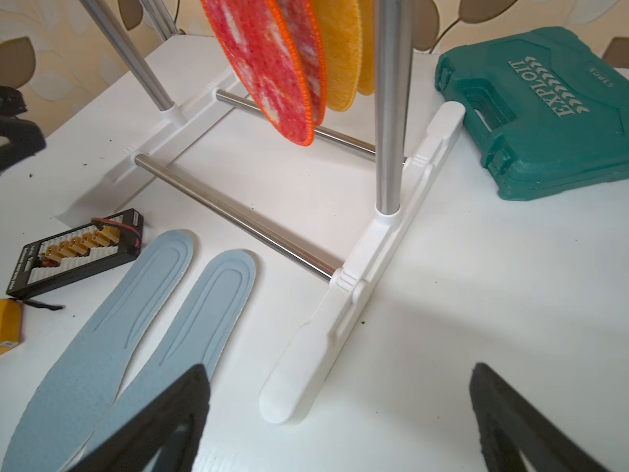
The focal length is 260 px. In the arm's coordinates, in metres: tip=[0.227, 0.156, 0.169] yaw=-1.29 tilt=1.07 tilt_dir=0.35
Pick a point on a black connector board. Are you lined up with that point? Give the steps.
Black connector board: at (76, 254)
Going straight down, the gripper lands at: (360, 407)
Error right in the picture ≈ -0.352 m
Error up in the picture ≈ 0.148 m
Picture right, in the arm's axes = (cos(yaw), sin(yaw)) = (cos(-1.29), sin(-1.29)) = (0.277, -0.961)
Picture up, in the arm's axes = (-sin(yaw), cos(yaw)) = (0.961, 0.277)
Move = error right · picture right + error up · picture up = -0.352 · (0.277, -0.961) + 0.148 · (0.961, 0.277) = (0.045, 0.379) m
New position = tip + move = (0.227, 0.156) + (0.045, 0.379) = (0.272, 0.535) m
Distance to move = √(0.045² + 0.379²) = 0.382 m
Lined up (within 0.02 m)? 0.382 ≥ 0.02, so no
